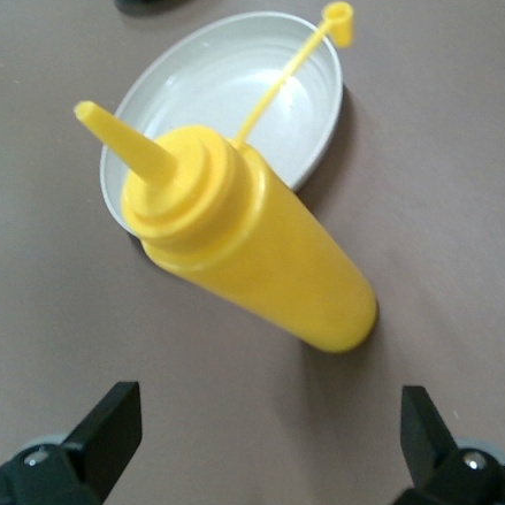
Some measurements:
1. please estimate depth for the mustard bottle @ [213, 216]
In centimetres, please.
Roughly 11.9 centimetres.
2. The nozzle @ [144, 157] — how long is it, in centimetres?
I'd say 2.8 centimetres.
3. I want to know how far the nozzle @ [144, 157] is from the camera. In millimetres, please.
Around 116 millimetres.
